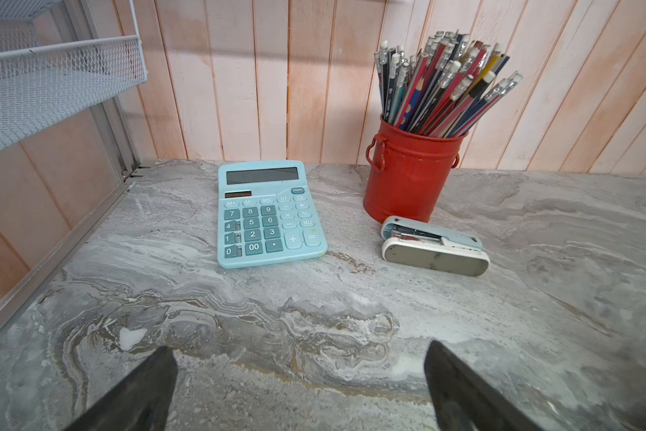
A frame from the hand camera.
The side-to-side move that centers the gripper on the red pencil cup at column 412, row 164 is 121 millimeters right.
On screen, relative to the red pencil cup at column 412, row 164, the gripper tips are lower.
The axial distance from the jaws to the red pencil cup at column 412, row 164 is 201 millimeters.
